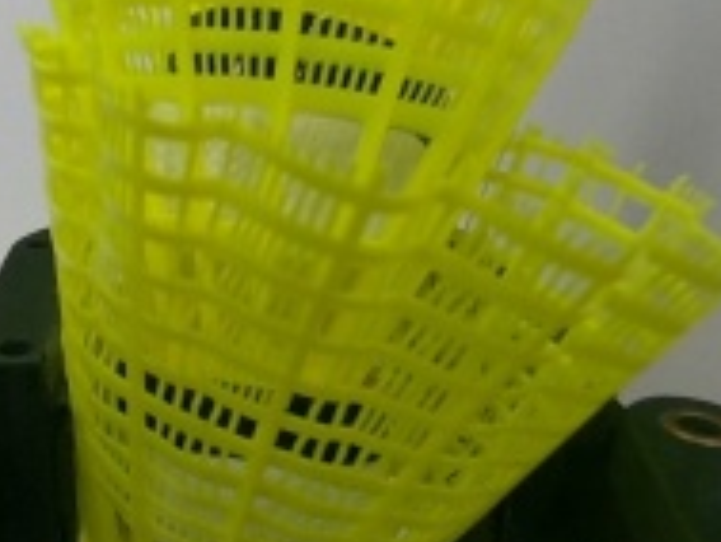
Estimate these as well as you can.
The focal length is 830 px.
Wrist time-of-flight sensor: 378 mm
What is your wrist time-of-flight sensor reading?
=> 378 mm
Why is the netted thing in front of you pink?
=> It isn't pink; it's bright yellow.
Which sits closer to the camera, the surface at (x=349, y=479) or the surface at (x=17, y=196), in this frame?
=> Looks like the surface at (x=349, y=479).
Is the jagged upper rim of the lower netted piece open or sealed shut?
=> Open, with another piece sticking into it.
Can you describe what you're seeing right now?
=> Bright yellow plastic mesh, which looks like the skirts of nested shuttlecocks, fills most of my view. Dark parts that look like my gripper show on both sides, and the background is plain grey.
